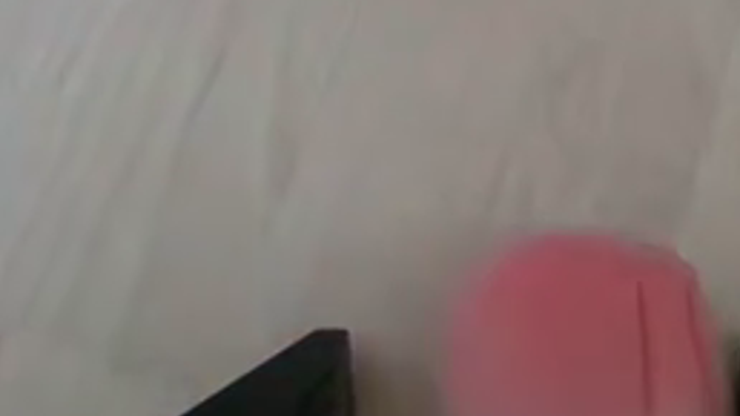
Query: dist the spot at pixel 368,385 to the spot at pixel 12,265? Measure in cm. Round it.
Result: About 4 centimetres.
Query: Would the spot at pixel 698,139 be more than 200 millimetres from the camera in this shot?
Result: nope
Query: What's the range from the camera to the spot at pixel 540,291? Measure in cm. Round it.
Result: That's 9 centimetres.
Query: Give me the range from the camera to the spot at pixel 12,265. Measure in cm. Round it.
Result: It's about 11 centimetres away.
